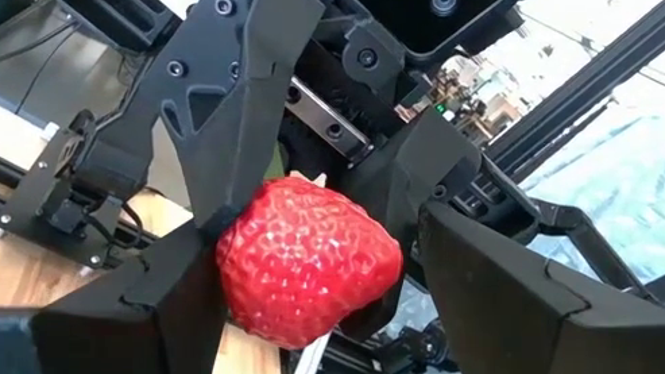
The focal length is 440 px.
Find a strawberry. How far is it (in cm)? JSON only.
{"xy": [304, 262], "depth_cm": 7.5}
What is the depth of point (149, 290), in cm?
6.3
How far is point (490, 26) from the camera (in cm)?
14.5
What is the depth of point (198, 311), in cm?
7.7
